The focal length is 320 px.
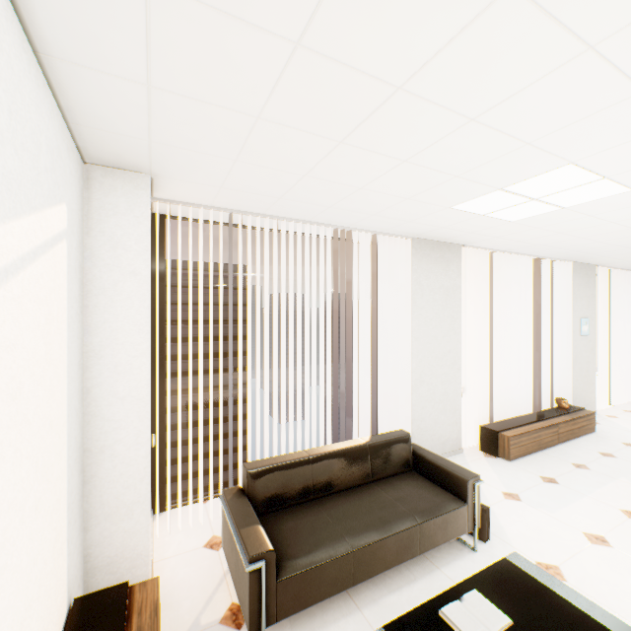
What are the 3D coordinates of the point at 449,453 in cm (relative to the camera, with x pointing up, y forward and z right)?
(-193, 443, 188)

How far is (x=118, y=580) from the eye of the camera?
86.9 inches

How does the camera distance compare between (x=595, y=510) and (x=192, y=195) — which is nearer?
(x=192, y=195)

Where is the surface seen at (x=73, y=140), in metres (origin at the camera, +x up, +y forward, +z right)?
(1.02, 1.84, -1.41)

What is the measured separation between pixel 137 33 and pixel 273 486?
275 centimetres

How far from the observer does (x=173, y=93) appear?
57.1 inches

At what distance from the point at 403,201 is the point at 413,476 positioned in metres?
2.56

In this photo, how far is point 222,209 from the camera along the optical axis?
9.82 feet

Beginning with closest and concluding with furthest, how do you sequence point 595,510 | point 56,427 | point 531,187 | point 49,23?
point 49,23
point 56,427
point 531,187
point 595,510

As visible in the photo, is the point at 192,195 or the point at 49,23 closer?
the point at 49,23

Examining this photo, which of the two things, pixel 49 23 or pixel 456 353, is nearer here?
pixel 49 23

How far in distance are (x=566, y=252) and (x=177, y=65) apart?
6052mm

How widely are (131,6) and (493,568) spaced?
10.4 feet

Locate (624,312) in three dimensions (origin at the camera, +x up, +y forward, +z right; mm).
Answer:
(89, 8180, 8014)

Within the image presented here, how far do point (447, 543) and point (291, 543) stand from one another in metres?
1.51

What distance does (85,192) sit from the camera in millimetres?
2119

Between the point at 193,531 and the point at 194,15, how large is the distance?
11.7 ft

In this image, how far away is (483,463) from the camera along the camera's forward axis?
4.21m

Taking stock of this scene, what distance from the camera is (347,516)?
241cm

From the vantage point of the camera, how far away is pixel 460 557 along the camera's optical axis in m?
2.58

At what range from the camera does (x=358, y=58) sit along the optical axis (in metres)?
1.26

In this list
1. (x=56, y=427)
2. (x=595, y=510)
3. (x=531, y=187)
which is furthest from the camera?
(x=595, y=510)

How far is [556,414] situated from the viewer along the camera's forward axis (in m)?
5.13
